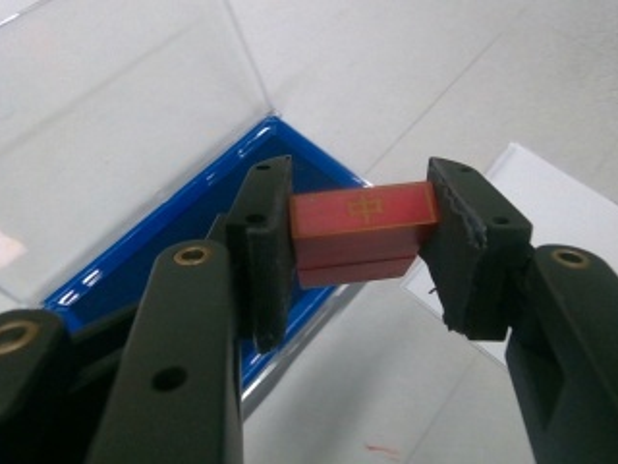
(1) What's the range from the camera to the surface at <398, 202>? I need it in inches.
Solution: Roughly 4.0 inches.
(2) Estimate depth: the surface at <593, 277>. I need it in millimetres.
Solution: Roughly 69 millimetres.
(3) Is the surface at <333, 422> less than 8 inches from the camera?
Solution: Yes.
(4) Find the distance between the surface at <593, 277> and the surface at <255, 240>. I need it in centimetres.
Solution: Roughly 6.0 centimetres.
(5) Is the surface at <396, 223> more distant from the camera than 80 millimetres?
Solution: Yes.
